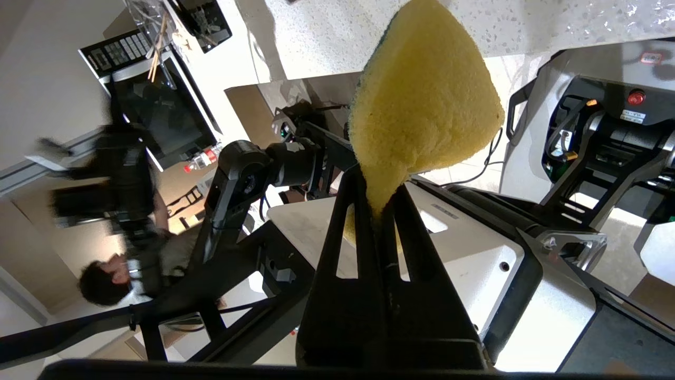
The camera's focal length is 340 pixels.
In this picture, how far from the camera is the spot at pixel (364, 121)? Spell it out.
four inches
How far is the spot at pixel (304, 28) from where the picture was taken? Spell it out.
eighteen inches
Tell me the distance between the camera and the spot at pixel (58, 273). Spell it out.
one hundred four inches
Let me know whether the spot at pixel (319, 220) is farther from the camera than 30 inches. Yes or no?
no
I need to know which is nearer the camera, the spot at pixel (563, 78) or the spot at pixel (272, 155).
the spot at pixel (272, 155)
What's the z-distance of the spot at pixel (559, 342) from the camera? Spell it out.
fourteen inches
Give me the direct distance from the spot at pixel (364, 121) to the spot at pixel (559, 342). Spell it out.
fourteen inches
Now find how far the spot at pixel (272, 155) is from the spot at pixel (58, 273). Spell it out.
one hundred eighteen inches
